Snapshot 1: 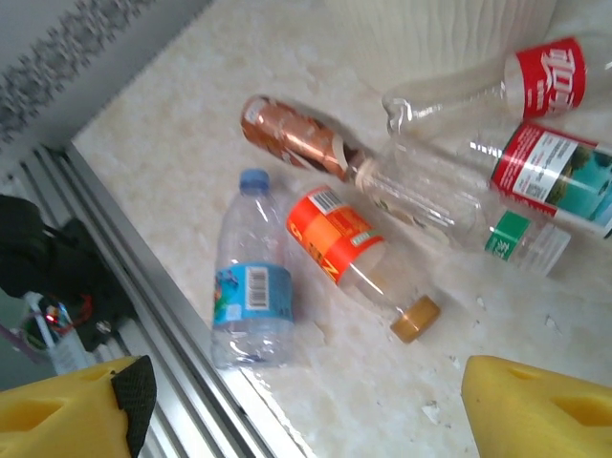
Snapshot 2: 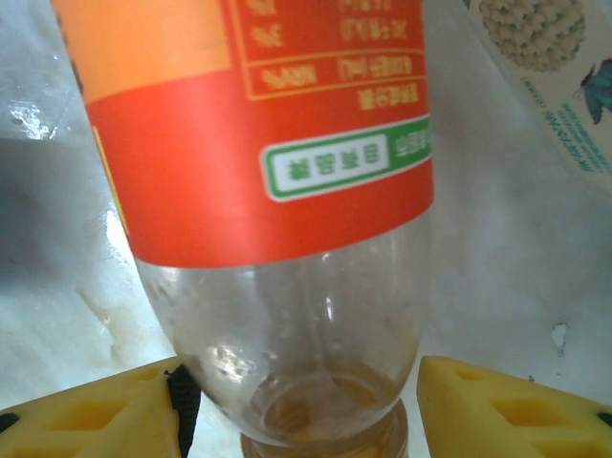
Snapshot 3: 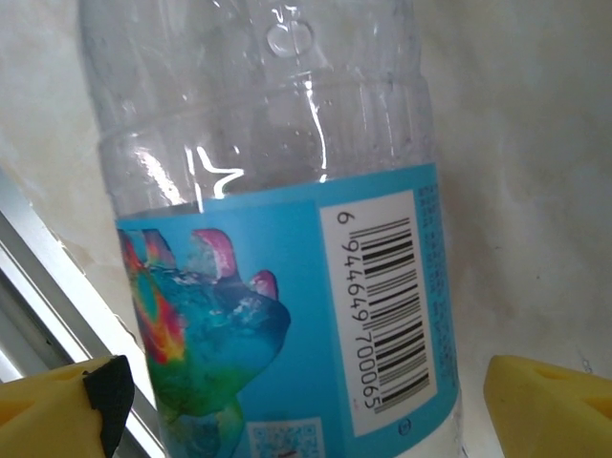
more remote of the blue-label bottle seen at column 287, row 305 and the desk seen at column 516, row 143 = the desk
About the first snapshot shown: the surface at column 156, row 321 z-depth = 42cm
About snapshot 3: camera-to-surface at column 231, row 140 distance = 11cm
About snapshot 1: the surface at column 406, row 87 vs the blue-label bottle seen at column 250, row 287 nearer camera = the blue-label bottle seen at column 250, row 287
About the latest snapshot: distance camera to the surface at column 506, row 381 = 8cm
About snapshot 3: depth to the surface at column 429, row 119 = 12cm
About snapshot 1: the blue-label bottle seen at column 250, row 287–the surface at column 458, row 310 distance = 18cm
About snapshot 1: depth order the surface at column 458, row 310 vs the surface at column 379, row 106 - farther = the surface at column 379, row 106
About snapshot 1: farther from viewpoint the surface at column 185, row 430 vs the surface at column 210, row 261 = the surface at column 210, row 261
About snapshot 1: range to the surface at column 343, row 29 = 38cm
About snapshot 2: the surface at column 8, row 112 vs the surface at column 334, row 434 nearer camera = the surface at column 334, row 434
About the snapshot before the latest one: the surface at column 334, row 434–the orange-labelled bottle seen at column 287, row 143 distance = 6cm
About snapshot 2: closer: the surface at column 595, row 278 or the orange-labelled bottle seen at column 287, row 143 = the orange-labelled bottle seen at column 287, row 143
